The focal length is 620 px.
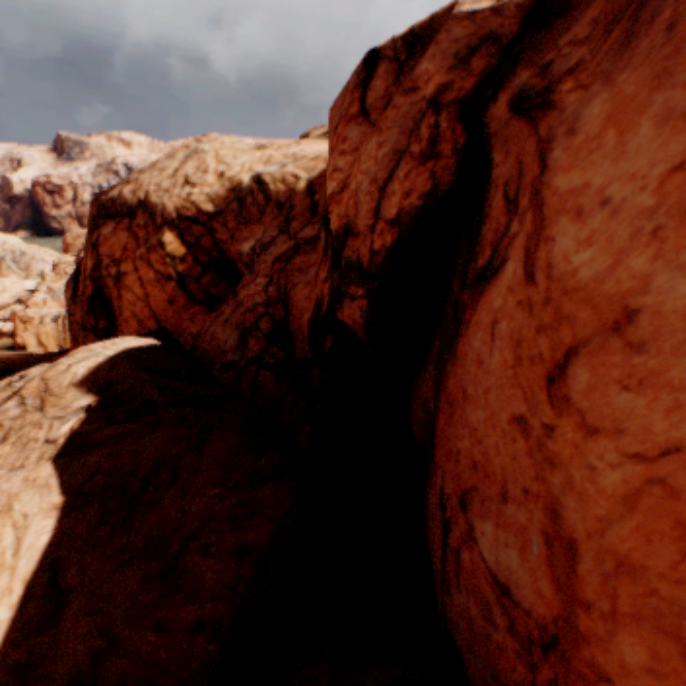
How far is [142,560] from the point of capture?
31.6ft

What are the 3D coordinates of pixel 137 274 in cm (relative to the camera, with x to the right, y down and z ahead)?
(-670, -212, 1975)

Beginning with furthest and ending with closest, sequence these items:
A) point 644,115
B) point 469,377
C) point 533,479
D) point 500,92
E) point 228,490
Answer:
point 228,490 → point 469,377 → point 500,92 → point 533,479 → point 644,115

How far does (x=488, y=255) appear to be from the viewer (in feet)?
31.0

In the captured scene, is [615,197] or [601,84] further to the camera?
[601,84]

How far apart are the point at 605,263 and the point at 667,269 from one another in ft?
2.60

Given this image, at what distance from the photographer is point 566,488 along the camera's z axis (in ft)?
21.3

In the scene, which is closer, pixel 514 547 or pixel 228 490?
pixel 514 547

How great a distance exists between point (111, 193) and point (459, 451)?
669 inches

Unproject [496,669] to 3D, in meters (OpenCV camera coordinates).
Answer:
(1.91, 4.14, 7.69)

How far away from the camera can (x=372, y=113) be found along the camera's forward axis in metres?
12.5

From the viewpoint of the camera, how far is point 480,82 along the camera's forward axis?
9413 mm

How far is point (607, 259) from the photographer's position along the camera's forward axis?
6571 millimetres

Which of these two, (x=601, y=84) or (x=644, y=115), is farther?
(x=601, y=84)

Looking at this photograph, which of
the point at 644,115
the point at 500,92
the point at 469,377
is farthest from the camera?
the point at 469,377

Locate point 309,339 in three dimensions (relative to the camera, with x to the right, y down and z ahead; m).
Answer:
(-0.85, -0.03, 14.90)

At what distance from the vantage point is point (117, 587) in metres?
9.26

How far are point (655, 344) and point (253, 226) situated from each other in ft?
45.5

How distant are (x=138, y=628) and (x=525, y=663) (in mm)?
5587

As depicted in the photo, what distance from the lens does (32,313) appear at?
188 ft

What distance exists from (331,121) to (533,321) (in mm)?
8069

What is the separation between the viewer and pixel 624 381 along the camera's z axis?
5978 millimetres

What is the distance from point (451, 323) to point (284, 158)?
35.6 feet
